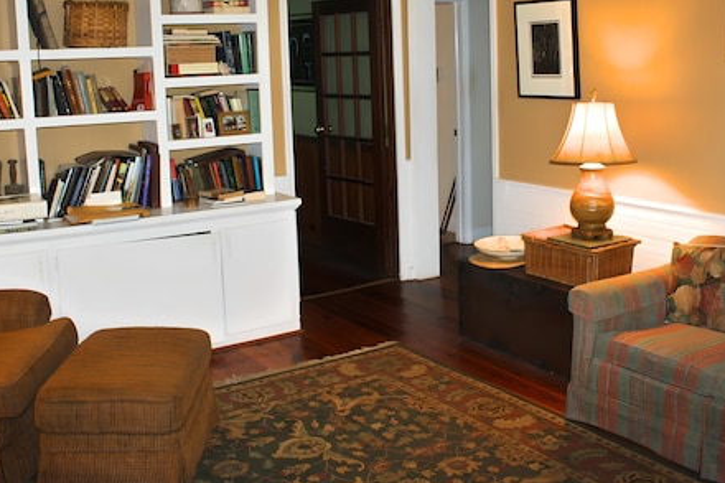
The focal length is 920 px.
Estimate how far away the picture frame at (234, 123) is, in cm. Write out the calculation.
Endpoints: (217, 123), (250, 123)
True size ≈ 19.1 cm
Size in the image = 250 − 217 = 33 px
Distance from the camera = focal length × true size ÷ size in the image = 920 × 19.1 ÷ 33 = 532.5 cm
